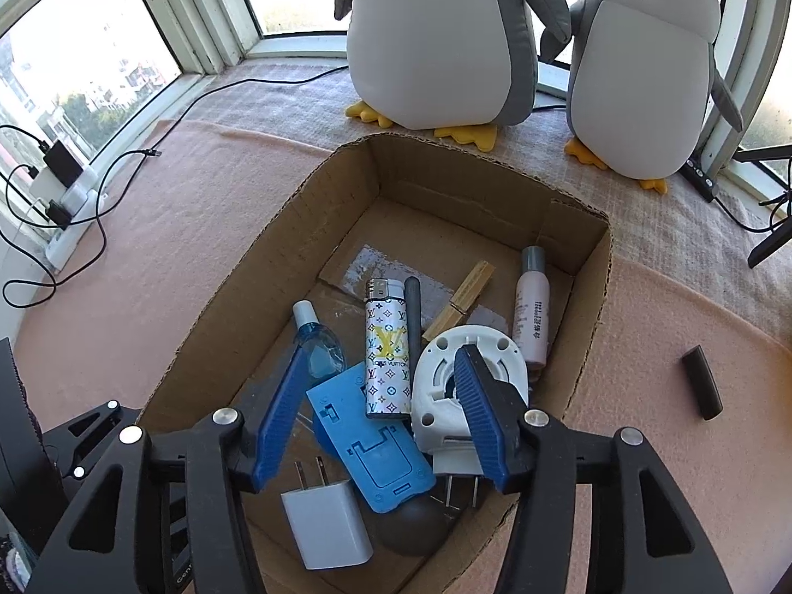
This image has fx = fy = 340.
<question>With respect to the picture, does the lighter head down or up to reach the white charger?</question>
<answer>down</answer>
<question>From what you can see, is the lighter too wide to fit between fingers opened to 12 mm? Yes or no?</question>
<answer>yes</answer>
